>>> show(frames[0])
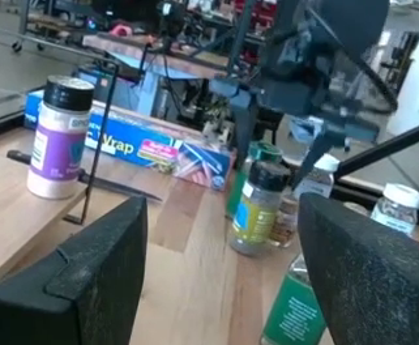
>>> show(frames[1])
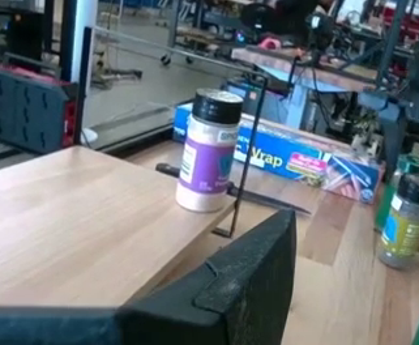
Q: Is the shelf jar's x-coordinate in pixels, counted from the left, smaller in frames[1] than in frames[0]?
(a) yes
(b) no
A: (b)
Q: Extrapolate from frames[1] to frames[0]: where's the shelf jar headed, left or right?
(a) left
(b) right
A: (a)
